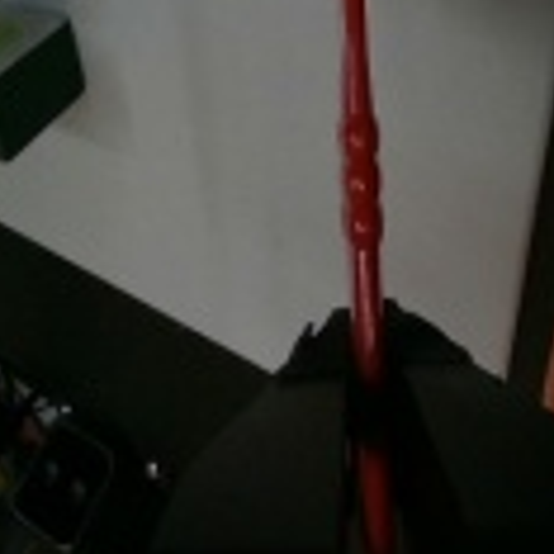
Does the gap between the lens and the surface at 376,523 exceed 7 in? No
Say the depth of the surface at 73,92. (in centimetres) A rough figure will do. 25 cm
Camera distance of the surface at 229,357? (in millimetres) 294 mm
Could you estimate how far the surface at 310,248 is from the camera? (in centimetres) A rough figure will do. 23 cm
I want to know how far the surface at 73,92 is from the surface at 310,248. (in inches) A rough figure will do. 3 in
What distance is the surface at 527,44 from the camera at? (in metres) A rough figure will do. 0.16 m
